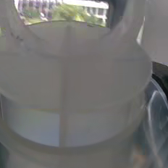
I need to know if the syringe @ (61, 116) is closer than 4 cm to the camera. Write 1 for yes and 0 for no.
0

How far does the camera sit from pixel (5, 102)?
Approximately 6.7 cm

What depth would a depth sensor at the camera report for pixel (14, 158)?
Approximately 6.8 cm

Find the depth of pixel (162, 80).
Approximately 7.8 cm

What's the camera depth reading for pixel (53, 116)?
Approximately 6.5 cm

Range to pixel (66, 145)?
Approximately 6.7 cm

